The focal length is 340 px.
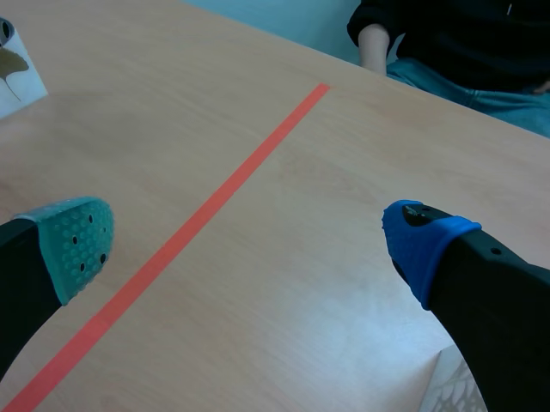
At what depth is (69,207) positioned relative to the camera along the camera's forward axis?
93 mm

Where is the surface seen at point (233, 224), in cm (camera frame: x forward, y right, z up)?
(38.7, -5.4, -2.3)

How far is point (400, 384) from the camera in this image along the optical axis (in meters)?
0.301

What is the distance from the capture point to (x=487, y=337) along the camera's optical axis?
0.076 m

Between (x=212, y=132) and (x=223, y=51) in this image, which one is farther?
(x=223, y=51)

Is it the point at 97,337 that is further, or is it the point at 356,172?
the point at 356,172

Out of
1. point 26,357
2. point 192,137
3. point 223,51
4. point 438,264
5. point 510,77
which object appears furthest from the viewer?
point 510,77

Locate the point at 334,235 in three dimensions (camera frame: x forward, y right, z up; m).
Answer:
(0.391, 0.063, -0.036)

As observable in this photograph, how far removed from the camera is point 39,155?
0.424m

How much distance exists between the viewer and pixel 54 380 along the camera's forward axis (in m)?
0.277

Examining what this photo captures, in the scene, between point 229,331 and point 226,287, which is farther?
point 226,287

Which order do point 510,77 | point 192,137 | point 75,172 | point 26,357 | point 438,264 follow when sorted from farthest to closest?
point 510,77, point 192,137, point 75,172, point 26,357, point 438,264

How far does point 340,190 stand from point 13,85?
0.463 metres

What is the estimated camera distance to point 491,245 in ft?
0.261

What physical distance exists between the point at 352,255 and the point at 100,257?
30.6 centimetres

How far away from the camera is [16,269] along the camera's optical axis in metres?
0.079

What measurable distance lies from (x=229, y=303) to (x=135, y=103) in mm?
345

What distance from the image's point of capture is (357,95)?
1.843 feet

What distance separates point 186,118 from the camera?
1.609ft

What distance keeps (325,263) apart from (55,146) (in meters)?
0.378

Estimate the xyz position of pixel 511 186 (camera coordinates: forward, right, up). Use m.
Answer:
(0.466, 0.325, 0.025)

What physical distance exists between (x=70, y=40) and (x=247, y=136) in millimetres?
396

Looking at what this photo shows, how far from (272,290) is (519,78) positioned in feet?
2.459
